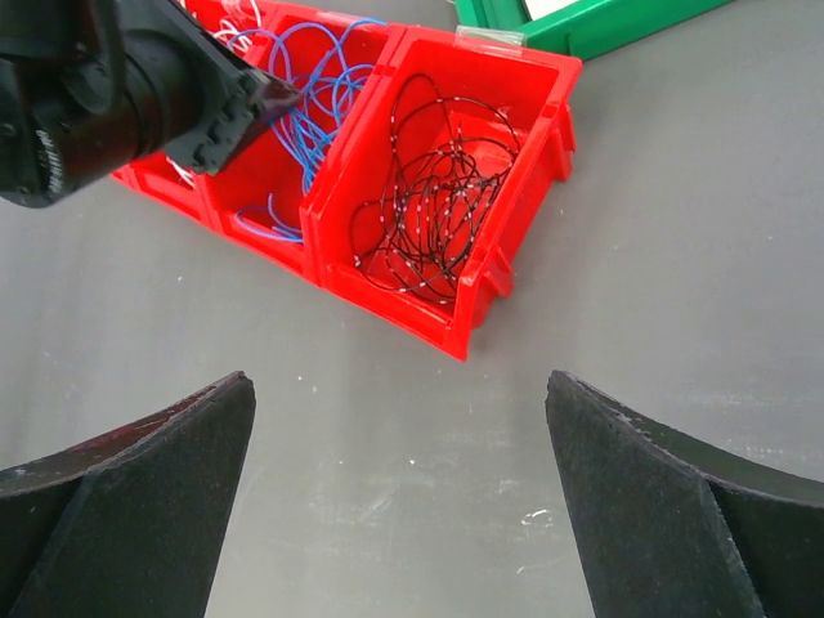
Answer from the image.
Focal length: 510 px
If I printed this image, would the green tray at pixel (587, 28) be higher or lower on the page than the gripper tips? higher
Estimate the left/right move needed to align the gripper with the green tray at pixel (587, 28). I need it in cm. right: 11.7
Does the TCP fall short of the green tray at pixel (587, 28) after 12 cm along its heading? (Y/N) Y
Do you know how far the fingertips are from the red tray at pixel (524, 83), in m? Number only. 0.238
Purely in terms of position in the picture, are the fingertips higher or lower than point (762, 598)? higher
